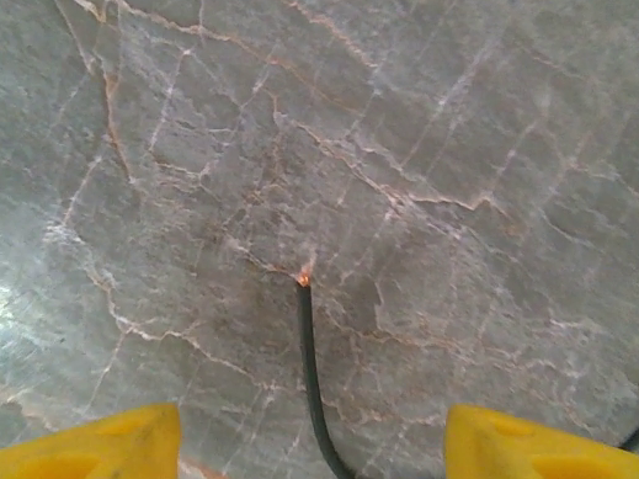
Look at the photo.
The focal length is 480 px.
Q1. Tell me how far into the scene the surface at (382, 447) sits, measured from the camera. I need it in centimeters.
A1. About 12.7 centimeters.

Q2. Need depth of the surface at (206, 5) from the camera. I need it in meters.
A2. About 0.102 meters.

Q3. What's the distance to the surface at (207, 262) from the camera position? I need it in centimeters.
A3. About 11.2 centimeters.

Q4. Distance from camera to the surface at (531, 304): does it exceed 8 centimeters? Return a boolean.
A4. True

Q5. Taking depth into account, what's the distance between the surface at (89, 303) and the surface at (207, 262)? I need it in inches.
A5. About 1.1 inches.

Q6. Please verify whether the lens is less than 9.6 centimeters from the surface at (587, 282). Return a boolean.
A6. False

